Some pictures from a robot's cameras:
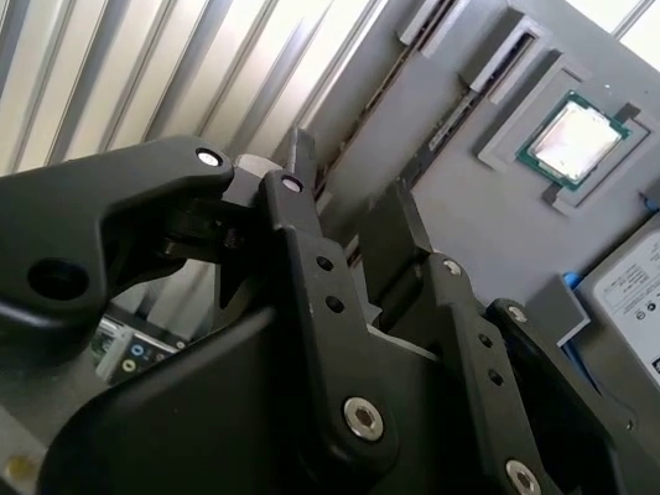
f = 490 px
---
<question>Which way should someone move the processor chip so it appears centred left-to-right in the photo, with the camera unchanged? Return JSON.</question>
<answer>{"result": "left"}</answer>
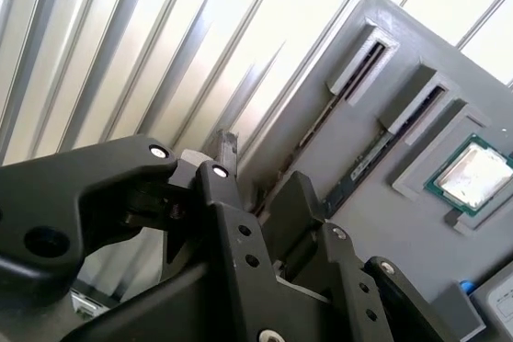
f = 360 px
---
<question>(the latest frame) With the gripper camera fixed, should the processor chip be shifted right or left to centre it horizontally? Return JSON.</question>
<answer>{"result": "left"}</answer>
